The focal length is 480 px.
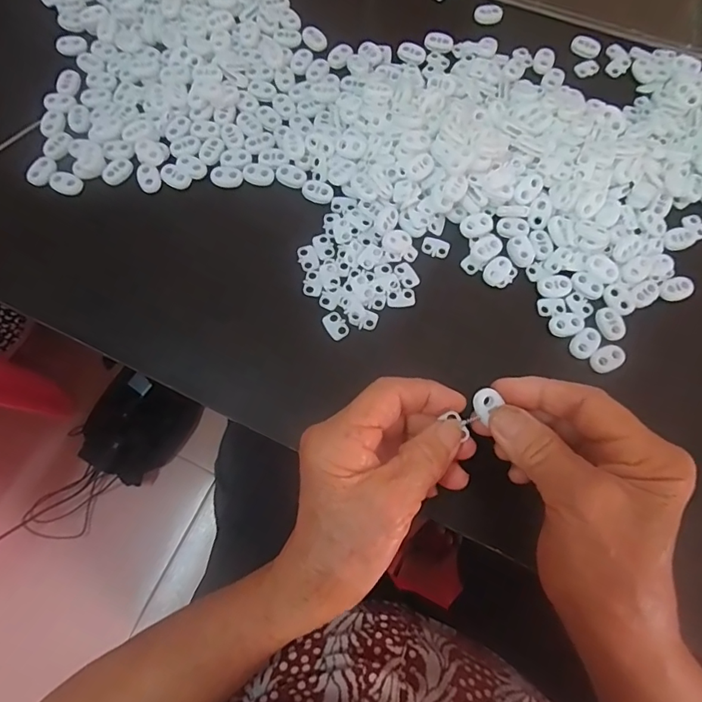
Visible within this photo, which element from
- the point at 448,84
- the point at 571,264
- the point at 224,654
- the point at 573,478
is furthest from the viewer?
the point at 448,84

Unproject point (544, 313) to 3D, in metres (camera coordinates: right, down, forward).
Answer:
(0.129, -0.025, 0.319)

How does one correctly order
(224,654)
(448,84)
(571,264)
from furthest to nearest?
(448,84) → (571,264) → (224,654)

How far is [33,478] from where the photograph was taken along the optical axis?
3.338 feet

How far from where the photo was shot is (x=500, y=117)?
34.3cm

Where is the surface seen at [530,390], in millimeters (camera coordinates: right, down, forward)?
(91, 20, 241)

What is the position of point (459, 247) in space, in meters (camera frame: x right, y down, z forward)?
(0.075, -0.072, 0.331)

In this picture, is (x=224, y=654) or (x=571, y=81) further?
(x=571, y=81)

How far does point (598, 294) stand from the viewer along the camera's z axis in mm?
321

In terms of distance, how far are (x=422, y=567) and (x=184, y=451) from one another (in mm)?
562

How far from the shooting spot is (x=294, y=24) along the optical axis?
1.267 ft

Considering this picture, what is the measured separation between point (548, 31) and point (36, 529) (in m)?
1.16

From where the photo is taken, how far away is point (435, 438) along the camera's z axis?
0.24 m

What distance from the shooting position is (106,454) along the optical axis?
0.97 meters

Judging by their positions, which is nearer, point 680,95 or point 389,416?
point 389,416

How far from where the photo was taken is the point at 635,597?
189 mm

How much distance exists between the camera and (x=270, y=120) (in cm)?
35.5

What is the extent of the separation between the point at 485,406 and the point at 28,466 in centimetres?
109.9

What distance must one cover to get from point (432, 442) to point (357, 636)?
183 mm

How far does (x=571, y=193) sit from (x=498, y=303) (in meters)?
0.09

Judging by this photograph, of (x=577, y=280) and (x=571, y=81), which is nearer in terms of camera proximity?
(x=577, y=280)

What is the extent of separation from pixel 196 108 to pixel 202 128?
16 mm

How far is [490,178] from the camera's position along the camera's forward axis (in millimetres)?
329
